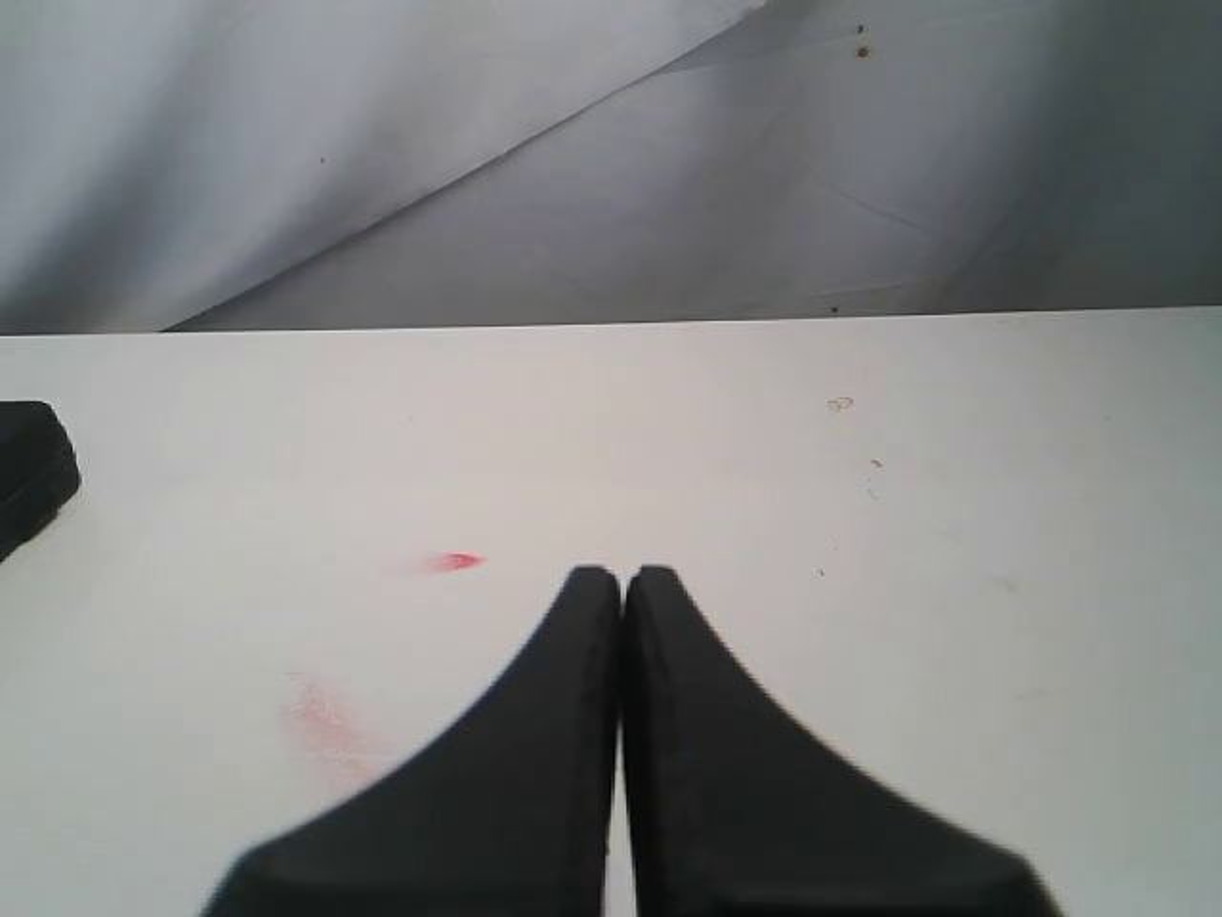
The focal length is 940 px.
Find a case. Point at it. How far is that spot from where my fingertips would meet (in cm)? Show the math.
Where the fingertips would meet: pixel (621, 686), depth ≈ 12.0 cm
Case: pixel (29, 476), depth ≈ 47.7 cm
Forward = object depth − fingertip depth = 47.7 − 12.0 = 35.7 cm
Right of the fingertips ≈ -29.2 cm
Down from the fingertips ≈ -0.6 cm
Straight-line distance = √(forward² + right² + down²) = √(35.7² + (-29.2)² + (-0.6)²) = 46.1 cm
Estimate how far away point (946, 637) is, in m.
0.388
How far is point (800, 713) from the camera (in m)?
0.357
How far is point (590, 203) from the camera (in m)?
0.969
